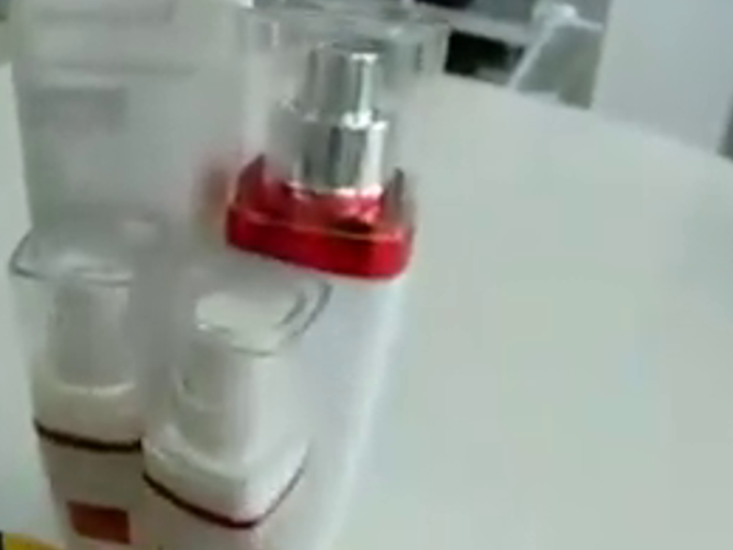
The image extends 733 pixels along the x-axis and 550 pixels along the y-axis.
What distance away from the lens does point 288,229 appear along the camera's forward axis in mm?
111

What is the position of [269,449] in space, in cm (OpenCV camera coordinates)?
(-1.7, 3.1, 10.2)

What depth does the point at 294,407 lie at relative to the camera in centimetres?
10.7

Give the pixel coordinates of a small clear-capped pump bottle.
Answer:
(215,447)

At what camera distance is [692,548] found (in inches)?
8.44

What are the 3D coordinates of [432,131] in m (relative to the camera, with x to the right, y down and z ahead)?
(0.079, -0.161, 0.664)

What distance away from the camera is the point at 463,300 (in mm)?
353

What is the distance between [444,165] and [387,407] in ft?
1.144

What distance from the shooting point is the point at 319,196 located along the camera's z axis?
11.3 centimetres

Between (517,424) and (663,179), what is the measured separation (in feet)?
1.871

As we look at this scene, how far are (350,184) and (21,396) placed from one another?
19.2 centimetres

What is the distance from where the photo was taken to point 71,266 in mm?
100

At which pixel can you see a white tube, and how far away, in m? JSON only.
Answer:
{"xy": [122, 66], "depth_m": 0.108}

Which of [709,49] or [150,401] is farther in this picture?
[709,49]

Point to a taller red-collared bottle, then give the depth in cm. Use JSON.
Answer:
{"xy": [334, 277], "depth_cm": 11.2}

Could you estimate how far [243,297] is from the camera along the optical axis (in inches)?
4.09

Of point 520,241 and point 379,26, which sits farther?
point 520,241

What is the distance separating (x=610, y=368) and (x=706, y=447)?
74 millimetres

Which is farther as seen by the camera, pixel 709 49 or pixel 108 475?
pixel 709 49

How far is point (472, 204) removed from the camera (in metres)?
0.490
